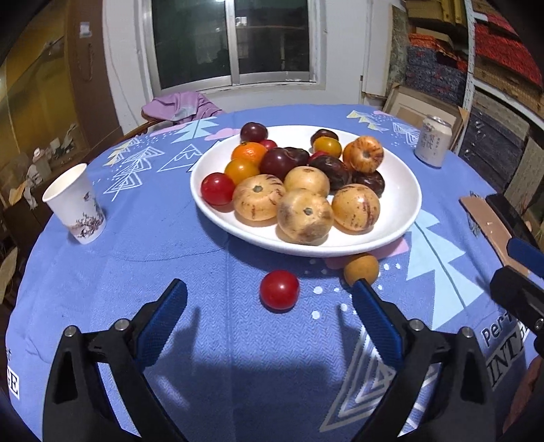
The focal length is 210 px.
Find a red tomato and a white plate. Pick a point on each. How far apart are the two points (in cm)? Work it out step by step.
Red tomato: pixel (279, 290), depth ≈ 12.9 cm
White plate: pixel (405, 190), depth ≈ 19.7 cm
Offset across the image ≈ 16.6 cm
Depth offset = 19.7 - 12.9 = 6.8 cm
Distance = sqrt(offset across the image^2 + depth offset^2) = sqrt(16.6^2 + 6.8^2) = 17.9 cm
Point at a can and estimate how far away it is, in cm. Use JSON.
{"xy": [434, 142], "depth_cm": 26.2}
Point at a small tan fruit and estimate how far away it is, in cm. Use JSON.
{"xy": [361, 267], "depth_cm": 13.4}
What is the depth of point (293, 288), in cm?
13.1
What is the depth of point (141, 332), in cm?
6.1
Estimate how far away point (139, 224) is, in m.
0.210
